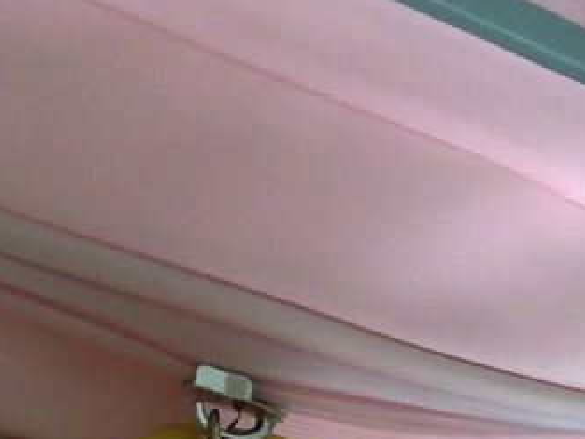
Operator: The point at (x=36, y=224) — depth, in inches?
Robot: 3.2in
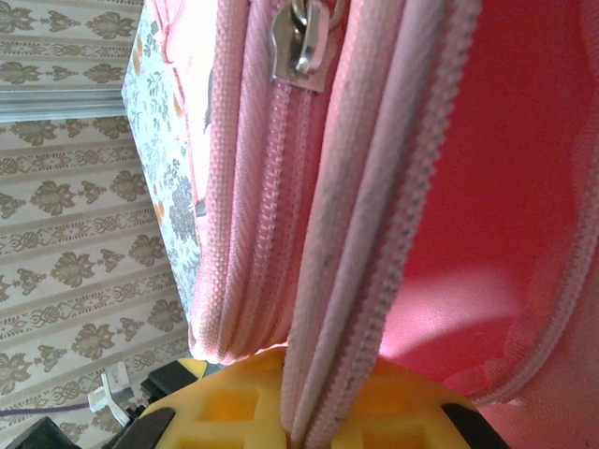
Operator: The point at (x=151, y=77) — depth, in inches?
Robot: 21.4in
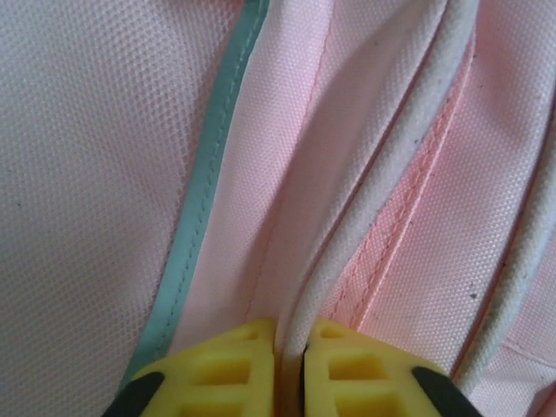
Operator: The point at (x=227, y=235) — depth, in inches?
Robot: 4.0in
